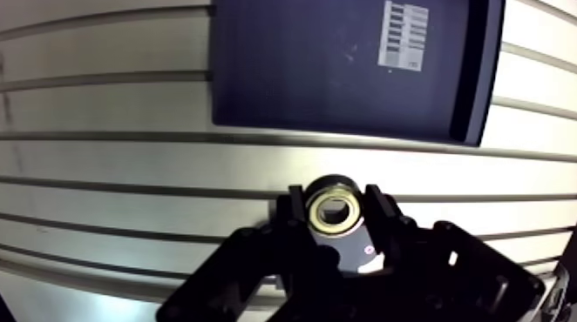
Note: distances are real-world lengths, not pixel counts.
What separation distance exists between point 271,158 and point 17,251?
0.340m

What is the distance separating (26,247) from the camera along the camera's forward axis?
0.298 meters

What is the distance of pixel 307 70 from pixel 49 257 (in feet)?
1.145

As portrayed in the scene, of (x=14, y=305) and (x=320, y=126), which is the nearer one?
(x=320, y=126)

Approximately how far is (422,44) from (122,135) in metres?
0.253

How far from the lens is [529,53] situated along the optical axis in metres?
0.243

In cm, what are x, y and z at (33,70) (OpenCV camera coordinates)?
(-22.4, -8.1, 22.5)

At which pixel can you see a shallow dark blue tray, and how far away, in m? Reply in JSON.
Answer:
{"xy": [478, 77], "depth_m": 0.219}

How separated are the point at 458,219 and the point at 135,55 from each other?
33.1 cm

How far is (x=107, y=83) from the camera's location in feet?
0.779

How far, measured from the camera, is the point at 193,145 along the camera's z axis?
0.262 metres

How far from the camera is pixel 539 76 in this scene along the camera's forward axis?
0.811ft

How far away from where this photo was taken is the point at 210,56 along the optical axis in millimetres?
235

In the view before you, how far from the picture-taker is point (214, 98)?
220 mm

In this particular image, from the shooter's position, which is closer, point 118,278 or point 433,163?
point 433,163

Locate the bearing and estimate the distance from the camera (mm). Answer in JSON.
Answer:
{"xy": [337, 211], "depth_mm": 182}

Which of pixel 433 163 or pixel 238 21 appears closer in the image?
pixel 238 21

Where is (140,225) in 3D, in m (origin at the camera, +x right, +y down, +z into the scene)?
(-0.139, 0.061, 0.289)

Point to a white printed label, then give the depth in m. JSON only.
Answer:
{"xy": [403, 35], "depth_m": 0.227}

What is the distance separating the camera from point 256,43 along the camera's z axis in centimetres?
22.7
